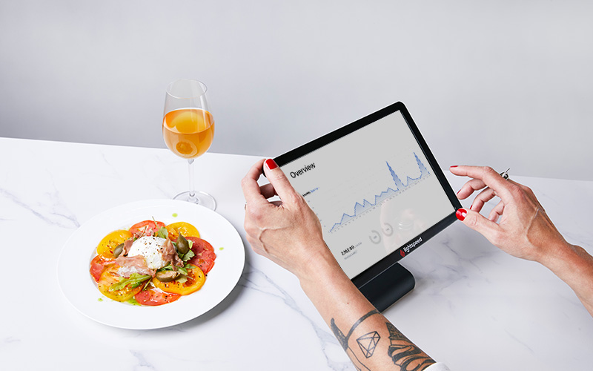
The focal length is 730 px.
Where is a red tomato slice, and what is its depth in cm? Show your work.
Location: (155, 297)
Endpoints: (134, 297), (180, 297)
Span in the image = 180 - 134 = 46 px
Real span: about 6.6 cm
Distance from the camera = focal length * real span / span in the image = 730 * 6.6 / 46 = 104.7 cm
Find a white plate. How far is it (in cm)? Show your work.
Location: (160, 314)
Endpoints: (58, 278), (243, 251)
Span in the image = sqrt((243 - 58)^2 + (278 - 251)^2) = 187 px
Real span: about 27.7 cm
Distance from the camera = focal length * real span / span in the image = 730 * 27.7 / 187 = 108.1 cm
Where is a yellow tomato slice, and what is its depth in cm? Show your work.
Location: (185, 286)
Endpoints: (155, 286), (205, 277)
Span in the image = sqrt((205 - 155)^2 + (286 - 277)^2) = 51 px
Real span: about 7.4 cm
Distance from the camera = focal length * real span / span in the image = 730 * 7.4 / 51 = 105.9 cm
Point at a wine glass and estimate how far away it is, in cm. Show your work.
Location: (189, 130)
Endpoints: (183, 79), (196, 203)
Span in the image = sqrt((196 - 183)^2 + (203 - 79)^2) = 125 px
Real span: about 20.2 cm
Distance from the camera = focal length * real span / span in the image = 730 * 20.2 / 125 = 118.0 cm
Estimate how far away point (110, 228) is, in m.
1.137
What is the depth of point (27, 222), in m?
1.164
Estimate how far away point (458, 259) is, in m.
1.179
